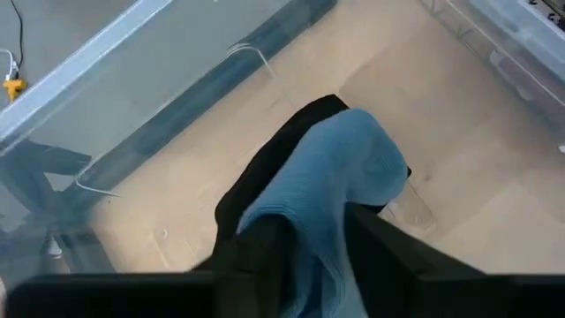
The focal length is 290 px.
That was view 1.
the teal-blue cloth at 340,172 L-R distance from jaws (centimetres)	right 1
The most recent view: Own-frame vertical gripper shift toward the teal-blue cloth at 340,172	up
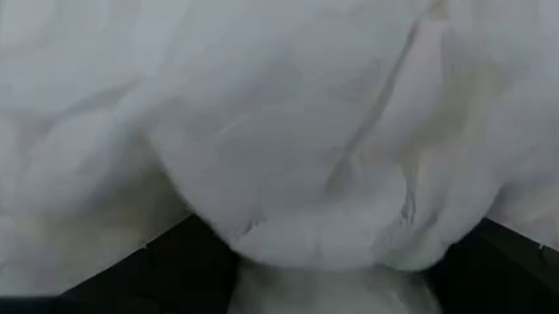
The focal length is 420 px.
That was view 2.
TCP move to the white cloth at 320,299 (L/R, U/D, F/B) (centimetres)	left 0; down 0; back 3
